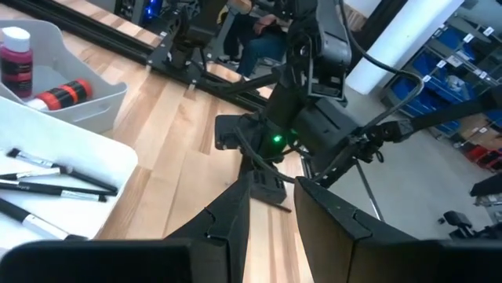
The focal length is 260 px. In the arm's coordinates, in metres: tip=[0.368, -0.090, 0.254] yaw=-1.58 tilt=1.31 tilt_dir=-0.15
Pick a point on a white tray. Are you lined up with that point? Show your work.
White tray: at (35, 133)
Spot straight below the gripper: below the image
Gap right in the image ≈ -0.204 m
Gap up in the image ≈ 0.177 m
Image right, in the arm's axes = (cos(yaw), sin(yaw)) = (cos(-1.58), sin(-1.58)) = (-0.009, -1.000)
Image up, in the arm's axes = (-sin(yaw), cos(yaw)) = (1.000, -0.009)
Move = gap right × image right + gap up × image up = -0.204 × (-0.009, -1.000) + 0.177 × (1.000, -0.009) = (0.179, 0.202) m
Goal = tip + move = (0.368, -0.090) + (0.179, 0.202) = (0.547, 0.112) m
Distance to move = √(0.179² + 0.202²) = 0.270 m
Lined up (within 0.02 m)? 0.270 ≥ 0.02, so no
